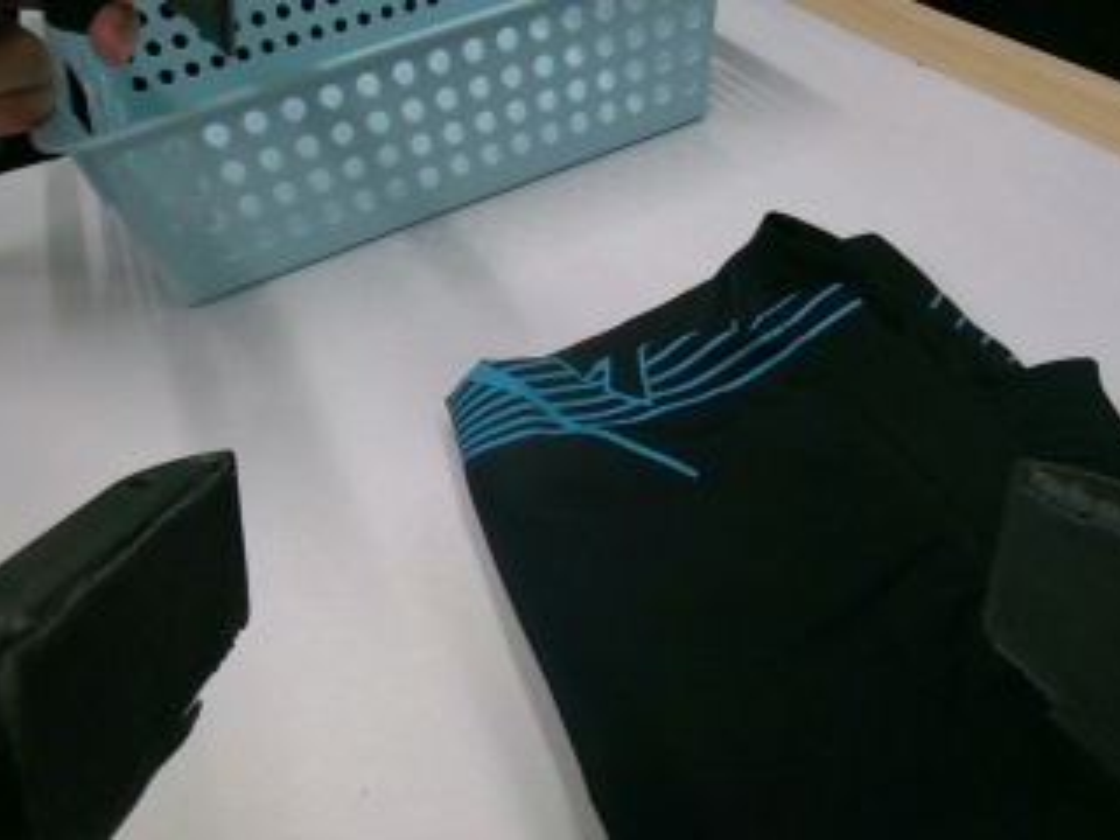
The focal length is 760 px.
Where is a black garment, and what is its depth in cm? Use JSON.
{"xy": [743, 463], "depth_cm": 22.1}
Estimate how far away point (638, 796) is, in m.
0.16
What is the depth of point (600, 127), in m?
0.36
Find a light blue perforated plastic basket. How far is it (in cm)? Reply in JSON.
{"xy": [386, 110], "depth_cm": 30.6}
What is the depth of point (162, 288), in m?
0.34
